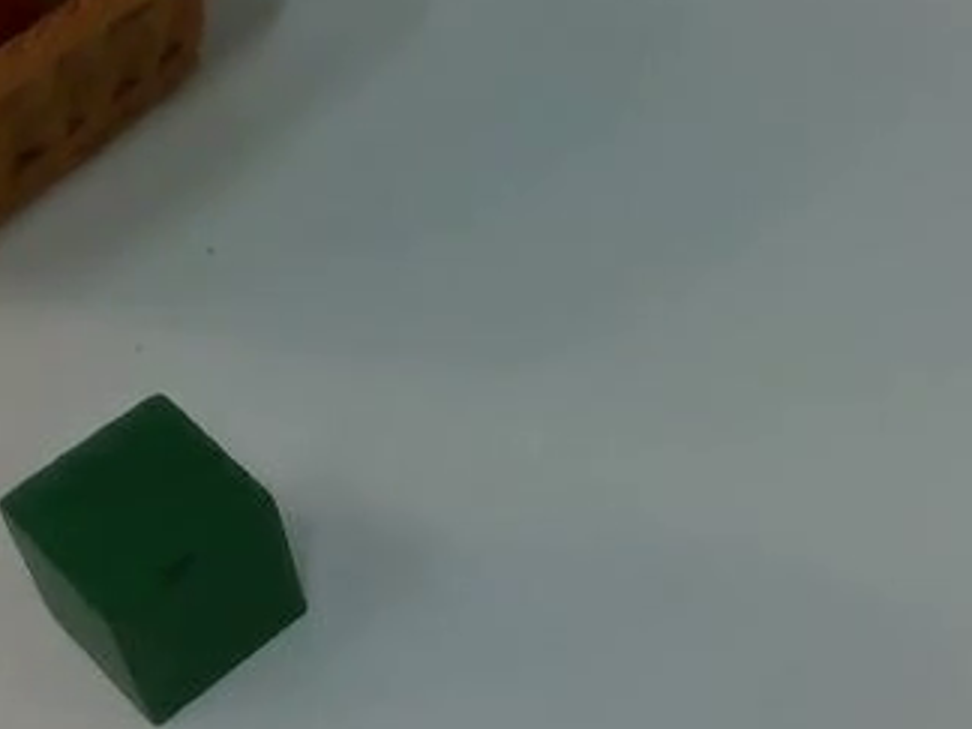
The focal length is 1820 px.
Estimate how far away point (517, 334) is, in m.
0.52
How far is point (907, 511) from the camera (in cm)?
47.5
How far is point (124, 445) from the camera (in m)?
0.44
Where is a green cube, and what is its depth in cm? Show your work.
Location: (157, 550)
Endpoints: (80, 445), (242, 661)
Span in pixels = √((242 − 80)² + (661 − 445)²) = 270 px
Physical span ≈ 6.7 cm
Depth = focal length × physical span / span in pixels = 1820 × 6.7 / 270 = 45.2 cm
